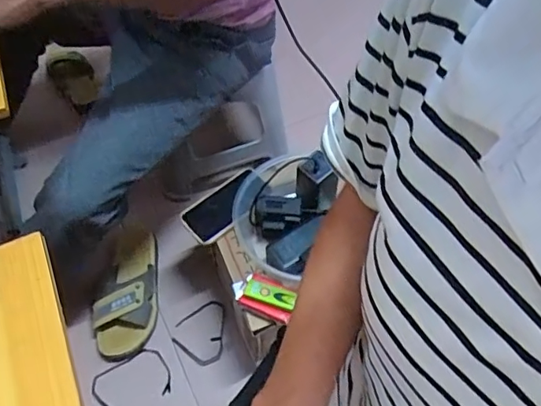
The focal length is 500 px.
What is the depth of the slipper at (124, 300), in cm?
94.4
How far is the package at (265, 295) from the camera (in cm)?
76.5
